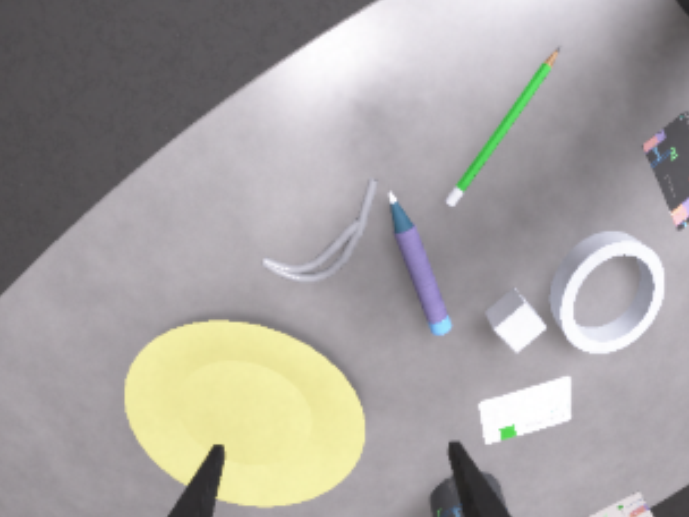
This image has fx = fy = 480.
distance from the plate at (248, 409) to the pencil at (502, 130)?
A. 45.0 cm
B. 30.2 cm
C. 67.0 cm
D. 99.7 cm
B
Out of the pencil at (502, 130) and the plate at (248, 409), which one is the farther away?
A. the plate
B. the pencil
A
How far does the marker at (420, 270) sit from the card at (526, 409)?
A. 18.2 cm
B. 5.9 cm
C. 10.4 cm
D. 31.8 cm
A
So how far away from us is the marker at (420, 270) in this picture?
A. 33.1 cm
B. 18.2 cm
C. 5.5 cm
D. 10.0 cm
A
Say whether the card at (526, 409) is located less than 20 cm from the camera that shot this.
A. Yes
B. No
B
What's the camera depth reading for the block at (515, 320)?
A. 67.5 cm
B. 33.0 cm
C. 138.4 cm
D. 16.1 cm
B
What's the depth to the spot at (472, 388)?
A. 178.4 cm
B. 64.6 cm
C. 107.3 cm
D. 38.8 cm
D
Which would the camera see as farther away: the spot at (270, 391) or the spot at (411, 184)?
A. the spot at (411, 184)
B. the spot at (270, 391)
B
